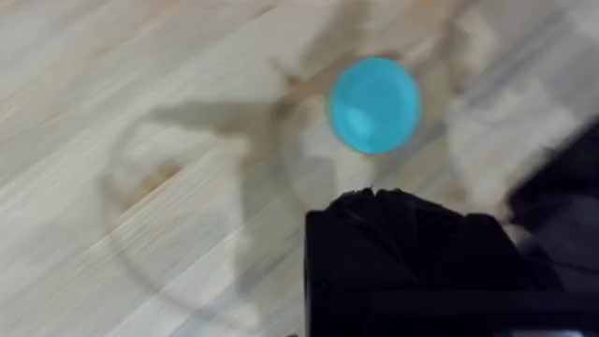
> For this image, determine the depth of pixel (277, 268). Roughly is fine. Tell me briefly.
Somewhere near 16 in.
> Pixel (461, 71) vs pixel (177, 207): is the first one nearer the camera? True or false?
False
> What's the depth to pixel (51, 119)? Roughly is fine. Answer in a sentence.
It's 14 in away.
